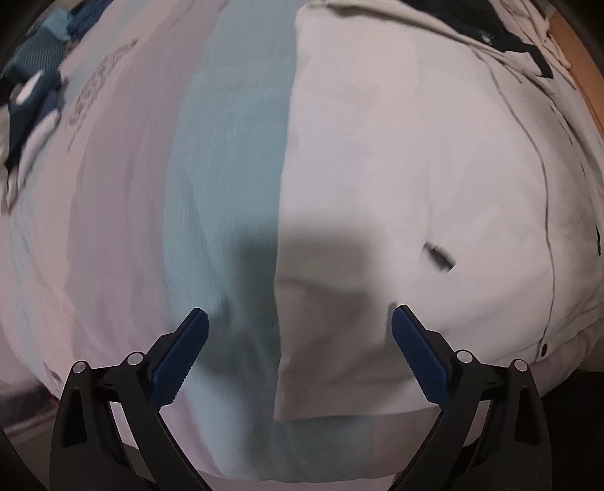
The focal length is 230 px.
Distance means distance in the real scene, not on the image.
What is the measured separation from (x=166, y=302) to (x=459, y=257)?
8.73 inches

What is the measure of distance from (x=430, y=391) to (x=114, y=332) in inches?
9.31

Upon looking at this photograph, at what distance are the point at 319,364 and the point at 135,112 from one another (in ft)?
1.00

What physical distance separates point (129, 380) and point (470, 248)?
20.5cm

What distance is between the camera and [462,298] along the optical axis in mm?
134

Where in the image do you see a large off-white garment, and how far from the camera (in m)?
(395, 170), 0.151 m

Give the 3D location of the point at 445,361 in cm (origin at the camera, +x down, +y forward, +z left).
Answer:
(4.0, 6.4, -5.2)

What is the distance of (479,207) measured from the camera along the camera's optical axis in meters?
0.14

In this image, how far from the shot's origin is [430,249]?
0.14 m

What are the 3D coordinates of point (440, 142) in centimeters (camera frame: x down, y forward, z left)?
(-8.9, 15.5, -11.9)

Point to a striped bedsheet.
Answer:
(225, 170)

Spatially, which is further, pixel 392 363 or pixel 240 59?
pixel 240 59

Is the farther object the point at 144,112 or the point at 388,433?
the point at 144,112

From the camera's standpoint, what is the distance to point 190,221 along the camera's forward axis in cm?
16.2

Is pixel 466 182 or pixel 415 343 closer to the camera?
pixel 415 343

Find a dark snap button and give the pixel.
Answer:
(544, 347)

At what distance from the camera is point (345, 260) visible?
0.472ft

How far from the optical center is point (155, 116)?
178 millimetres

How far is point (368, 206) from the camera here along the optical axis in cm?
14.8

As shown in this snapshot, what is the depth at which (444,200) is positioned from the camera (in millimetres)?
147
